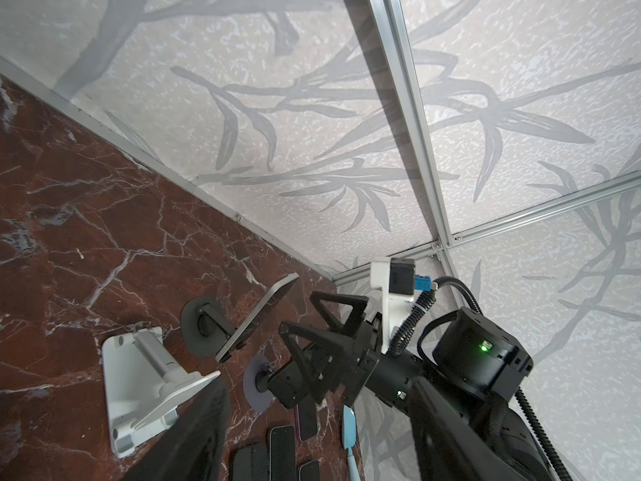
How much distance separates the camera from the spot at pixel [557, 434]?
Maybe 60.4 centimeters.

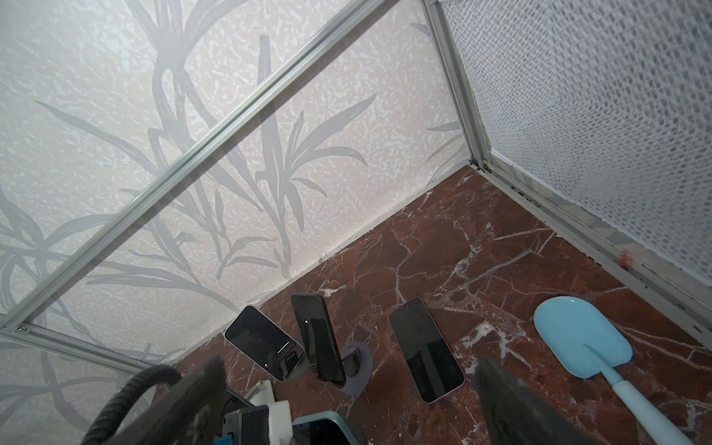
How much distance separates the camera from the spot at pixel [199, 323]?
Maybe 79.7 centimeters.

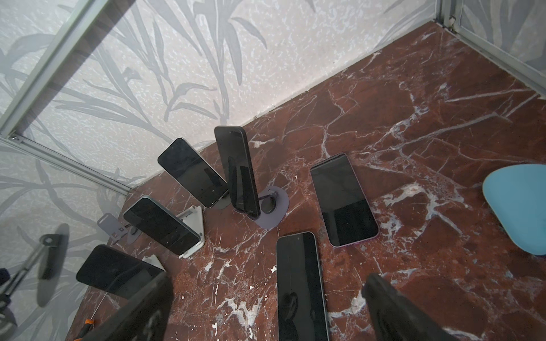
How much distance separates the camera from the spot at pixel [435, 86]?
Maybe 32.7 centimeters.

